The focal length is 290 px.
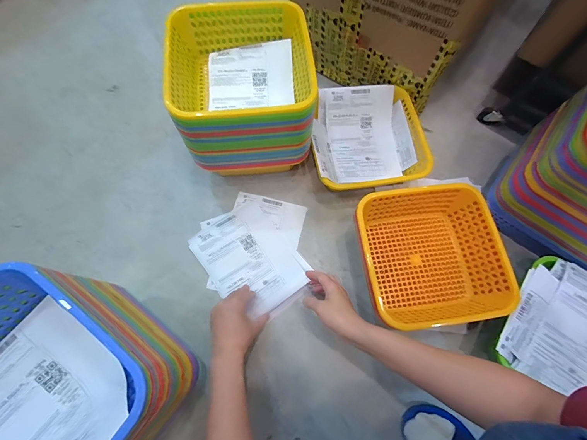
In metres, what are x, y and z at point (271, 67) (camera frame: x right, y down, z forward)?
(-0.039, -0.270, 0.519)

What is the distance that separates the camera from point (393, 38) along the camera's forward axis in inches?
21.57

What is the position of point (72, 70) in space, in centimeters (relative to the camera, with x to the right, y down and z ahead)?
(-54.1, -36.7, 71.9)

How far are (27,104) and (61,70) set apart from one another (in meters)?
0.113

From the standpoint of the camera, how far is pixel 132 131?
2.175 feet

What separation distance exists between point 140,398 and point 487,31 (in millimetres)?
1054

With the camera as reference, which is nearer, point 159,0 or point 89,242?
point 89,242

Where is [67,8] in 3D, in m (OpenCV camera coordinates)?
(-0.612, -0.571, 0.792)

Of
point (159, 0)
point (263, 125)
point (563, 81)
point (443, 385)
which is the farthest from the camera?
point (159, 0)

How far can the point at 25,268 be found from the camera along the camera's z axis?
30.7 cm

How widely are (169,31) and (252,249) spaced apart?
39.5 centimetres

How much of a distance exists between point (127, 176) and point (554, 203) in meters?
0.778

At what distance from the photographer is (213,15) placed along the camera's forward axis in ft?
1.629

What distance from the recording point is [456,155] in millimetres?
662

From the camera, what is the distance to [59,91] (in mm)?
699

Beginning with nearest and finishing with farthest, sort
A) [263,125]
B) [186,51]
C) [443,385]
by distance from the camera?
[443,385] → [263,125] → [186,51]

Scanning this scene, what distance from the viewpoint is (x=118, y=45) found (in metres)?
0.755

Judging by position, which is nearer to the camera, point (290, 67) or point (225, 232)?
point (290, 67)

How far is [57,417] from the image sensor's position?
0.322 meters

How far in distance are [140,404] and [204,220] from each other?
375mm

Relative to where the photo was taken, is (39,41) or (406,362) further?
(39,41)

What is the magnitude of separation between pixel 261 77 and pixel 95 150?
414mm

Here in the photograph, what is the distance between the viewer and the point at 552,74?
57.1 cm
